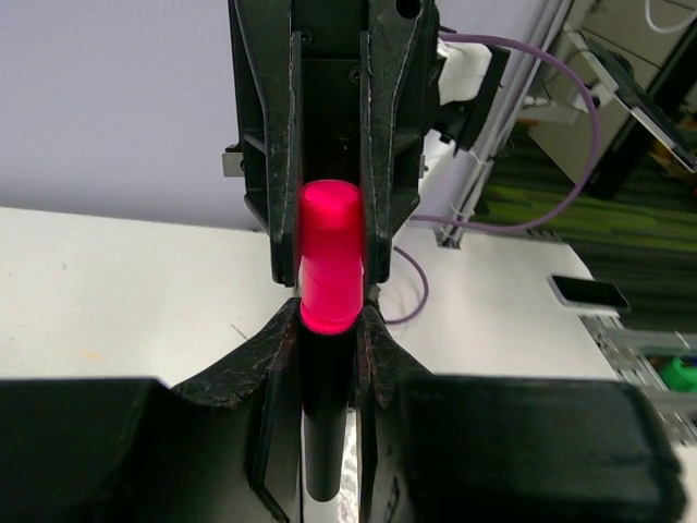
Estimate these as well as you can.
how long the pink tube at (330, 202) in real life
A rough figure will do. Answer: 4 cm
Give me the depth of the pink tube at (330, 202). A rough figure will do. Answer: 10 cm
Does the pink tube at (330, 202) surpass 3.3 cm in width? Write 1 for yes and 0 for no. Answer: 0
